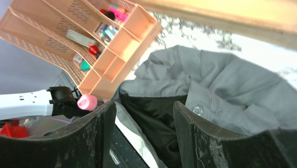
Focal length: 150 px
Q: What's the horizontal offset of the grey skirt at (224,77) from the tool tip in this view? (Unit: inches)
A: Roughly 6.7 inches right for the grey skirt at (224,77).
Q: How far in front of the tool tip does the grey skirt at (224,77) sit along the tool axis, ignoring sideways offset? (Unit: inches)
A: I'd say 5.7 inches.
